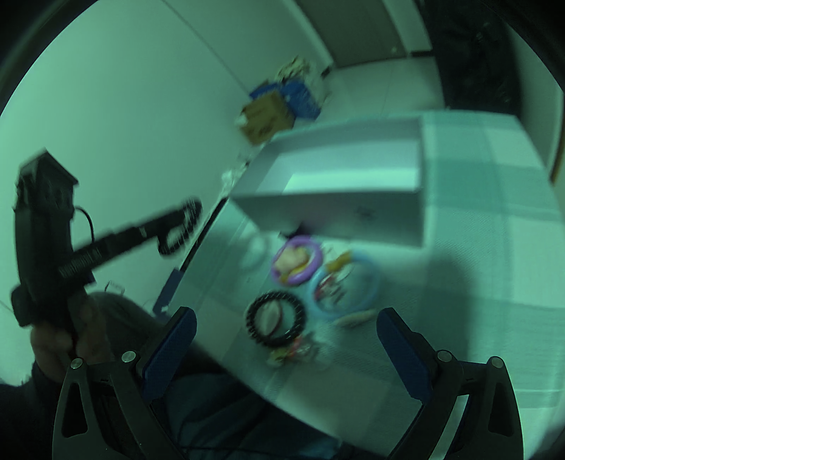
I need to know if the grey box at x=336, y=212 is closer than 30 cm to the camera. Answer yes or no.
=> yes
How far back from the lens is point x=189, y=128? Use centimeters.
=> About 94.0 cm.
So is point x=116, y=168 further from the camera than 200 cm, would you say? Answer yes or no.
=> no
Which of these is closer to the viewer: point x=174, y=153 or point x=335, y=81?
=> Looks like point x=174, y=153.
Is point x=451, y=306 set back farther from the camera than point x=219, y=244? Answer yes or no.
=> no
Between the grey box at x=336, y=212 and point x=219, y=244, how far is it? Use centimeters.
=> It's about 18.7 cm.
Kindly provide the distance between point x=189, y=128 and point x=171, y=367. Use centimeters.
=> Around 118.5 cm, point to point.
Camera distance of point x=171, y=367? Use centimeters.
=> Depth: 7.2 cm.
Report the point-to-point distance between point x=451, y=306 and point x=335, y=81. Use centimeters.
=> Around 221.5 cm, point to point.
